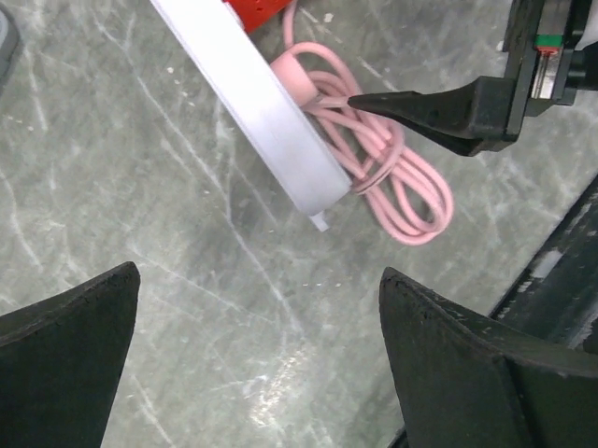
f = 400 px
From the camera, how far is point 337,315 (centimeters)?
approximately 32.5 centimeters
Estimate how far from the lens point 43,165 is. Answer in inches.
approximately 11.3 inches
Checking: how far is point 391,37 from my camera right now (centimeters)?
approximately 32.2 centimeters
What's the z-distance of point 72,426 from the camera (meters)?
approximately 0.096 meters
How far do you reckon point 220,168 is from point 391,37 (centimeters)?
approximately 17.0 centimeters
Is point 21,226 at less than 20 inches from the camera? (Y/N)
Y
